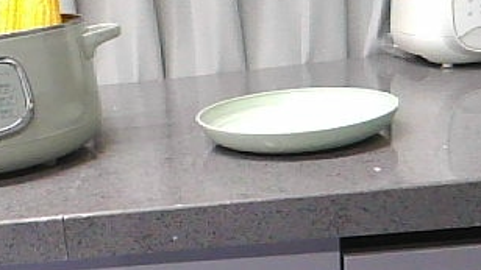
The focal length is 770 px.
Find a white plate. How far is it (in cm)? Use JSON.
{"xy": [274, 119], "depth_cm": 83.6}
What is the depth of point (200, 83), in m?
1.147
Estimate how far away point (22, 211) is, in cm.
66.2
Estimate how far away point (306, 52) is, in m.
1.197
